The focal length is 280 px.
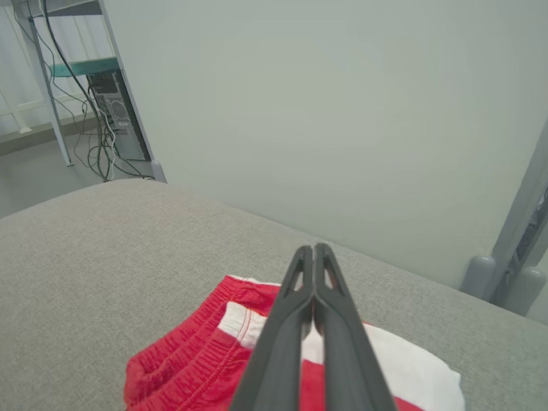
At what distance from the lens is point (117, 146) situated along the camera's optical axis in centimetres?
132.9

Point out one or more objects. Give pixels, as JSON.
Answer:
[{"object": "garment", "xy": [196, 365]}]

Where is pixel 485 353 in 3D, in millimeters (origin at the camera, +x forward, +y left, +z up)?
(185, -161, -113)

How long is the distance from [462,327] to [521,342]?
0.147ft

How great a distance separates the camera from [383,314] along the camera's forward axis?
23.3 cm

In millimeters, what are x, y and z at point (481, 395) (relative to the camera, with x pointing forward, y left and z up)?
(158, -137, -126)

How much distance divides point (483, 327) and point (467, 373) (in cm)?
5.7

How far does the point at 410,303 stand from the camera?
243 millimetres

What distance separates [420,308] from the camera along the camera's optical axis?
235 mm

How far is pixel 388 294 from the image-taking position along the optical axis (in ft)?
0.839

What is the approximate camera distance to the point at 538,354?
0.179 meters

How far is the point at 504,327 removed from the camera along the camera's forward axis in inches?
8.10

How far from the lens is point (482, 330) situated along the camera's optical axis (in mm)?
206

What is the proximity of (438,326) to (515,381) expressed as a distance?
6.3 centimetres
